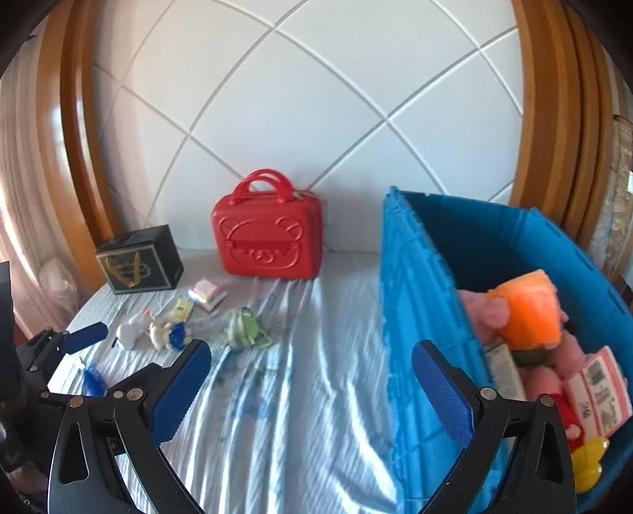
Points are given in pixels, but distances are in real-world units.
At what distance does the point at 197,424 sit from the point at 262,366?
185 millimetres

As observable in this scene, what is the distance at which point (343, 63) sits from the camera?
0.465 m

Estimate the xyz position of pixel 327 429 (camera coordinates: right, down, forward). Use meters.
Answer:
(0.028, 0.276, 0.358)

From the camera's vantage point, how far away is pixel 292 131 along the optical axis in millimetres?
599

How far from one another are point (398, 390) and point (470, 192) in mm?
661

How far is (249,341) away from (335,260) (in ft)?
1.286

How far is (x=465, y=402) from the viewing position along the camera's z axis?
0.062 meters

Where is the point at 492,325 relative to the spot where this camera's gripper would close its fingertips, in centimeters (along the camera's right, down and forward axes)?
(20.7, 2.8, 9.0)

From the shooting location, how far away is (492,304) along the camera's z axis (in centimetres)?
23.0

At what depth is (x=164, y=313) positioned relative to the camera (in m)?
0.597

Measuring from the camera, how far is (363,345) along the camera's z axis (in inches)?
19.87

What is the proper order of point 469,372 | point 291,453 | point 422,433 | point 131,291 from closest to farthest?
1. point 469,372
2. point 422,433
3. point 291,453
4. point 131,291

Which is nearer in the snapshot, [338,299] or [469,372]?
[469,372]

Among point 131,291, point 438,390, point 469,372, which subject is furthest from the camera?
point 131,291

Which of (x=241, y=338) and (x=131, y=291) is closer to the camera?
(x=241, y=338)

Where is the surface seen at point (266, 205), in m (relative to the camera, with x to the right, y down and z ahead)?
(-0.110, -0.158, 0.573)

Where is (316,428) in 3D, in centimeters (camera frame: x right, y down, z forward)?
(0.9, 27.6, 36.1)

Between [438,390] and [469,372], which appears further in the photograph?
[469,372]

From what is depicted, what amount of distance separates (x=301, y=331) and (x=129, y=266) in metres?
0.562

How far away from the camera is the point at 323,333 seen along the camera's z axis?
53.4 cm

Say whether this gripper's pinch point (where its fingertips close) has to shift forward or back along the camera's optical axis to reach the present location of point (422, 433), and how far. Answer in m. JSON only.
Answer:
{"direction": "forward", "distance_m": 0.038}

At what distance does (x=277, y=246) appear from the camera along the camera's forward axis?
61.3 centimetres

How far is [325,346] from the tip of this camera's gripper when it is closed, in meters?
0.397

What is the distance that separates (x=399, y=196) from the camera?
388 millimetres

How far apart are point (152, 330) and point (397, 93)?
2.861 ft

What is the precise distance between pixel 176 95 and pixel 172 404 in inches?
33.10

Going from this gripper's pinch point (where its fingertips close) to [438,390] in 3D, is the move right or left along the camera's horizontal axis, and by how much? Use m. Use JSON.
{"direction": "right", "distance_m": 0.051}
